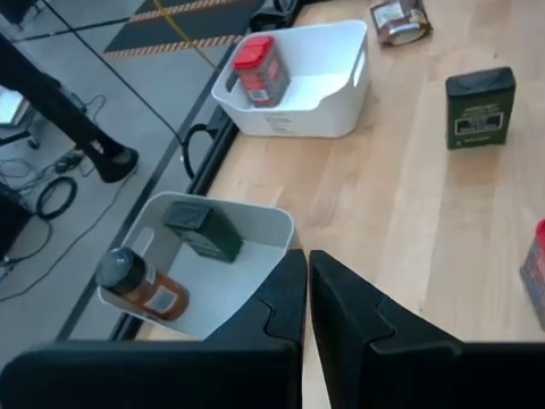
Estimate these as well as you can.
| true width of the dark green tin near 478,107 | 60 mm |
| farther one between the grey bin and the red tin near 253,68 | the red tin |
